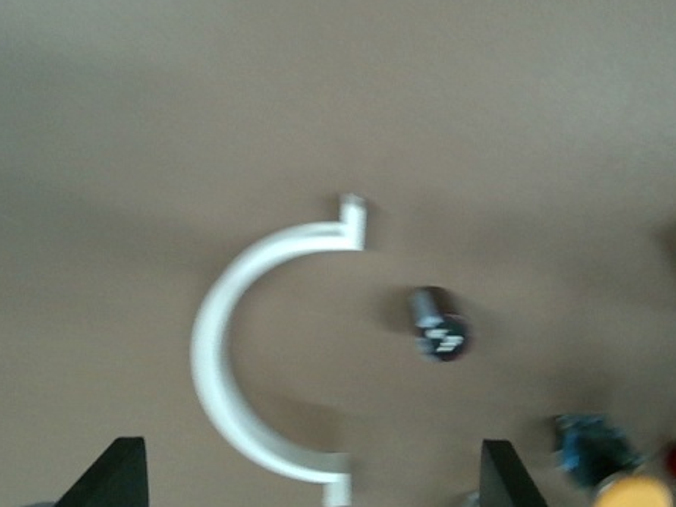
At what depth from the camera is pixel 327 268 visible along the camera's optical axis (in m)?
0.348

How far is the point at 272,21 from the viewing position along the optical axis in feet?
1.035

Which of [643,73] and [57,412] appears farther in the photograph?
[57,412]

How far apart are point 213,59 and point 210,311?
143mm

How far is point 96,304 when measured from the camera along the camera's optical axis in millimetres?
360

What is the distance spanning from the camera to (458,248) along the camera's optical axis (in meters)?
0.343

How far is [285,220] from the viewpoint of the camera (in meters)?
0.341

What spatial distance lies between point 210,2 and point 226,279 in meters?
0.154

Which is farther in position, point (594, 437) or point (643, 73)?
point (594, 437)

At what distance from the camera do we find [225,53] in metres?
0.321

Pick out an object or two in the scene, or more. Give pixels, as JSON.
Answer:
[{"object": "white half-ring clip", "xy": [210, 345]}]

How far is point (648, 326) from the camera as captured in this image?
349 millimetres

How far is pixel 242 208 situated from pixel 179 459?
0.589 ft

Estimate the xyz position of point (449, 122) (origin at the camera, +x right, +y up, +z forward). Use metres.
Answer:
(0.064, 0.075, 0.325)

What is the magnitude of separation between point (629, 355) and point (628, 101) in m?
0.156

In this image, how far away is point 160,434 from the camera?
0.381 m

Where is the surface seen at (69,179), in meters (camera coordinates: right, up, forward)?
(-0.160, 0.044, 0.341)

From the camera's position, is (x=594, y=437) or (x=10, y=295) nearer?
(x=594, y=437)
